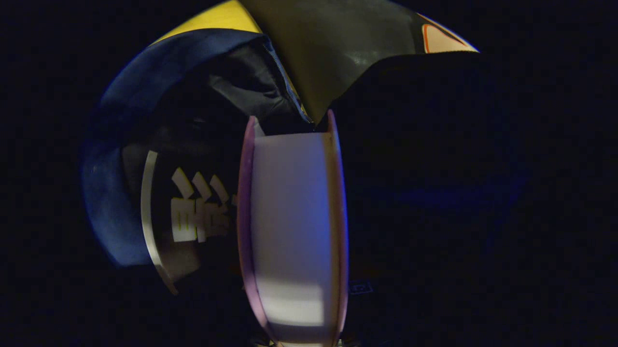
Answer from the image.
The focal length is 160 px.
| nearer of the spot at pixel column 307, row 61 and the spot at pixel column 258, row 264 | the spot at pixel column 258, row 264 |
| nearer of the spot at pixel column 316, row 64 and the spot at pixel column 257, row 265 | the spot at pixel column 257, row 265 |
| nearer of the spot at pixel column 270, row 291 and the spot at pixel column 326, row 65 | the spot at pixel column 270, row 291 |
